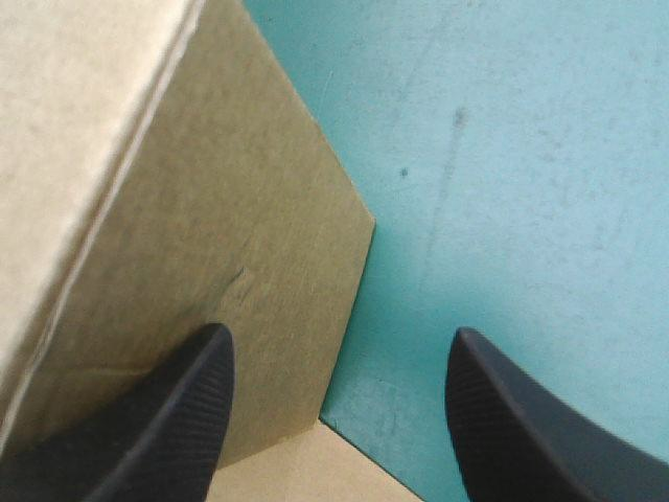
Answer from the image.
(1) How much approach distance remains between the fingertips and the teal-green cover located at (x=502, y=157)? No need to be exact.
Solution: 14 centimeters.
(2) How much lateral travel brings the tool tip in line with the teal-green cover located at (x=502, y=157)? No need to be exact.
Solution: Right: 8 centimeters.
